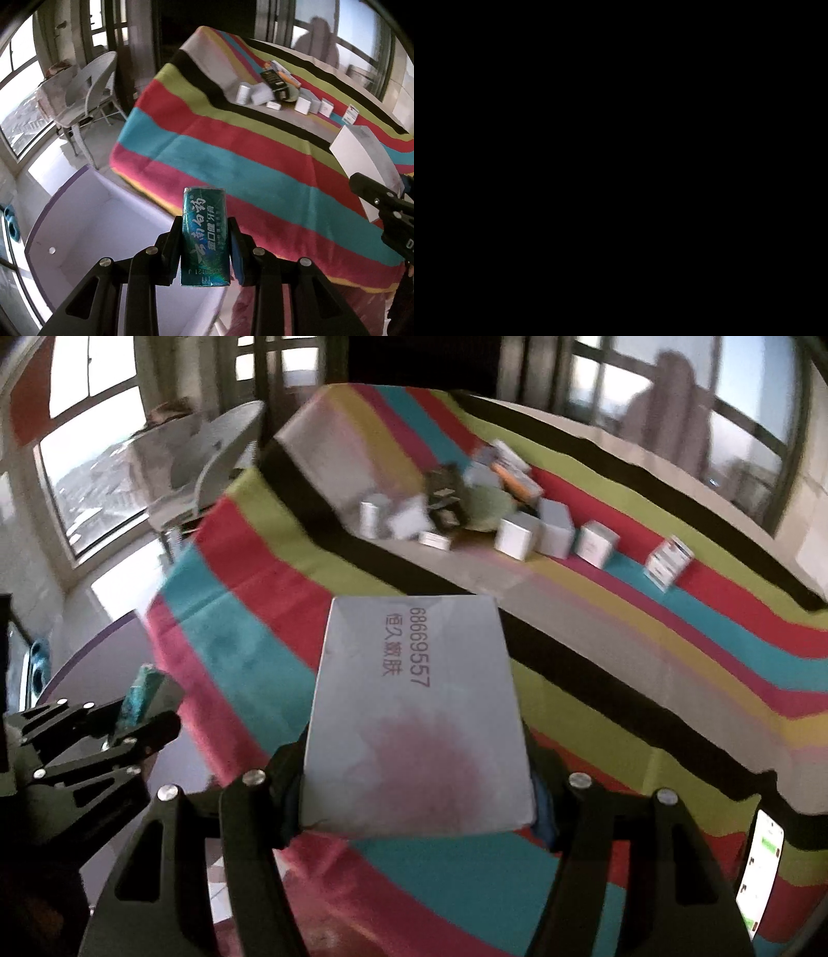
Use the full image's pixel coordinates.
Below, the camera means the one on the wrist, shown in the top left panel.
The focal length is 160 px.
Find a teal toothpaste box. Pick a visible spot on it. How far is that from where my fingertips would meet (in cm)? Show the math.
Where the fingertips would meet: pixel (204, 219), depth ≈ 13.1 cm
Teal toothpaste box: pixel (204, 235), depth ≈ 9.1 cm
Forward = object depth − fingertip depth = 9.1 − 13.1 = -4.0 cm
Right of the fingertips ≈ 0.0 cm
Down from the fingertips ≈ -0.1 cm
Straight-line distance = √(forward² + right² + down²) = √((-4.0)² + 0.0² + (-0.1)²) = 4.0 cm
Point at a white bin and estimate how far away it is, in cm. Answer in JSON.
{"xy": [98, 220], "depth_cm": 26.7}
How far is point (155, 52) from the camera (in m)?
0.72
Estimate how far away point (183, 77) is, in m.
0.24
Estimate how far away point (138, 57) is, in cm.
85.9
